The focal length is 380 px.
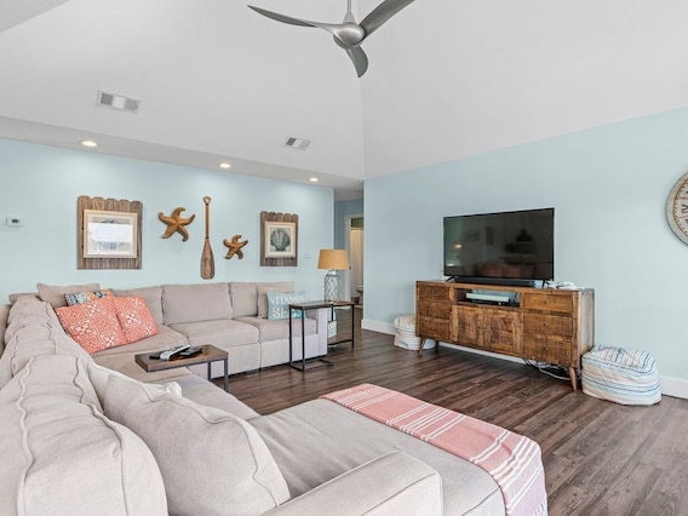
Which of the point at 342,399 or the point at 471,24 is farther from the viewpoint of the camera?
the point at 471,24

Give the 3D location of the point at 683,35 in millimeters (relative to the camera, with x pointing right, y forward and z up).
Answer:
(2551, 2964, 1671)

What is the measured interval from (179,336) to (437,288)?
2.92m

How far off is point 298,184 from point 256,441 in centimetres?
580

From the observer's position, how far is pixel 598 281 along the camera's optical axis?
3.94 meters

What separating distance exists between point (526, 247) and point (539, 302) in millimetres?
607

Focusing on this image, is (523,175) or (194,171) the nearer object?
(523,175)

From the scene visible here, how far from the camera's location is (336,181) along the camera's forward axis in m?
6.30

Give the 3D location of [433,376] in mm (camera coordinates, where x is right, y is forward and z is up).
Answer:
(914, 3985, -1216)

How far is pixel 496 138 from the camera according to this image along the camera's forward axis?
4.55 meters

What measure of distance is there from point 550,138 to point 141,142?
4419 millimetres

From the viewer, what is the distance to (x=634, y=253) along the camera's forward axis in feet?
12.2

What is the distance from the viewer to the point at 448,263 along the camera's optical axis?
16.0ft

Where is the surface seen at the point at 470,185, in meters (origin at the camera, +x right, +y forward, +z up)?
(1.62, 4.99, 0.93)

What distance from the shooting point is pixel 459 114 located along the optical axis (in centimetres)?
438

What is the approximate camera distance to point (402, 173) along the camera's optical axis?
5.79 m

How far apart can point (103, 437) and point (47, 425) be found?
0.15 meters

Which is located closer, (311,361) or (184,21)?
(184,21)

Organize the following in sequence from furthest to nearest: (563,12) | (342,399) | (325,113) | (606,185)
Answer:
(325,113) → (606,185) → (563,12) → (342,399)

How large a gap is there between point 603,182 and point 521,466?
11.3ft

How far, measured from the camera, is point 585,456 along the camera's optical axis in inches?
96.1

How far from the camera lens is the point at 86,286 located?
3795mm

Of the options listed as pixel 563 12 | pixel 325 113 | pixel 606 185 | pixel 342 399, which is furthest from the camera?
pixel 325 113
